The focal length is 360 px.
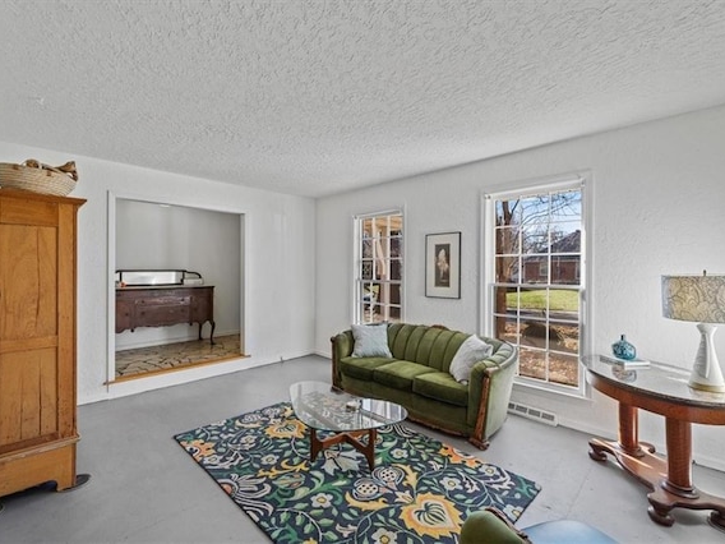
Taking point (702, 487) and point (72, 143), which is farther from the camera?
point (72, 143)

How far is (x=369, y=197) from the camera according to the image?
5.23 metres

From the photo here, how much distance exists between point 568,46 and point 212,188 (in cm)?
431

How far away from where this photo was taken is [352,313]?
5496mm

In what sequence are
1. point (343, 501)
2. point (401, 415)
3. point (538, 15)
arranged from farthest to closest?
point (401, 415) → point (343, 501) → point (538, 15)

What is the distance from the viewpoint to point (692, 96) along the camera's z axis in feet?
8.06

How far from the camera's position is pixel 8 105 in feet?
8.66

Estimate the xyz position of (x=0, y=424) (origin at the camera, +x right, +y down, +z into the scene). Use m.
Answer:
(-2.14, 0.90, 2.12)

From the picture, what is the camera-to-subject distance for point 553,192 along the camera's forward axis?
3496mm

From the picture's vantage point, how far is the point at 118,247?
19.9ft

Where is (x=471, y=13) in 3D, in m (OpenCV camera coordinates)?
(0.51, -1.20, 1.66)

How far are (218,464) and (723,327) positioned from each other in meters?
3.78

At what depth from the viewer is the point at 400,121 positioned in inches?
114

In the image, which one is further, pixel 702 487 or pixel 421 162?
pixel 421 162

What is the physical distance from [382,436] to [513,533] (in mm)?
2226

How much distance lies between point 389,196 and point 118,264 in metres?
4.76

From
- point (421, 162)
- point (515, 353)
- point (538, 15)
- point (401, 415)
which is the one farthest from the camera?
point (421, 162)

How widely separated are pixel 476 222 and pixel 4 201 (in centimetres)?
386

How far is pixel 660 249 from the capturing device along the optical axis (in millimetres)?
2836

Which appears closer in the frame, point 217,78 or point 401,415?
point 217,78

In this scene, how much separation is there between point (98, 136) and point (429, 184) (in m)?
3.44

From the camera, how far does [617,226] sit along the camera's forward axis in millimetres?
3049

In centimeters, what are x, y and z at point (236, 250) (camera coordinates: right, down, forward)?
(-267, -45, 762)
